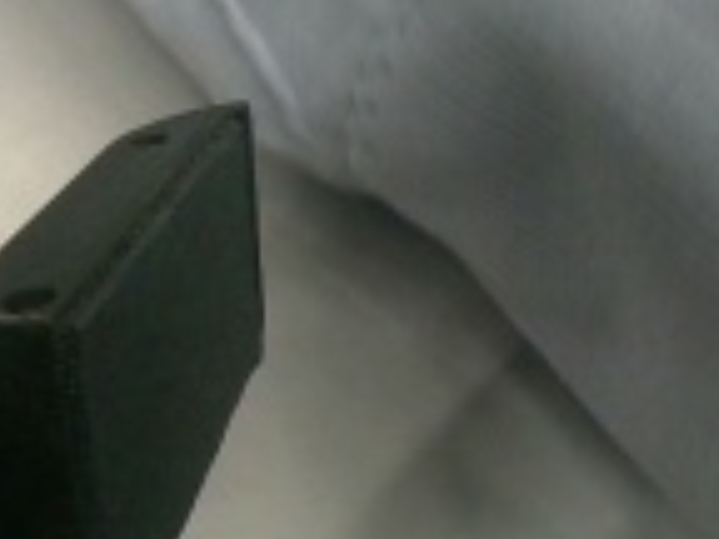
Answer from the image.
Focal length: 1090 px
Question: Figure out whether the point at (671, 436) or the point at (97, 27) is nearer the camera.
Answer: the point at (671, 436)

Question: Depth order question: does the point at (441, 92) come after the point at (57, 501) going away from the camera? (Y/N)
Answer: Y

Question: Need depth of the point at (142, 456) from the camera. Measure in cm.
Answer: 7.5cm

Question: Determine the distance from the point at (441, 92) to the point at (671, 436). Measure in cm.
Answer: 3.9cm

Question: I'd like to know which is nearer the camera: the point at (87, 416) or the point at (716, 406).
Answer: the point at (87, 416)

